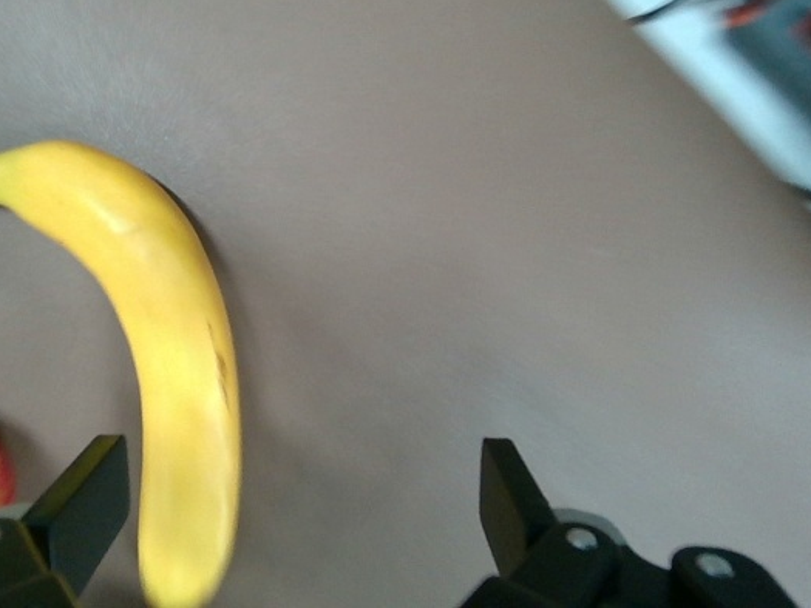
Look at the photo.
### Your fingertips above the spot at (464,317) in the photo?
No

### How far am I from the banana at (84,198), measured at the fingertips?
Approx. 116 millimeters

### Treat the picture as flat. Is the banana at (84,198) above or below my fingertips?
Above

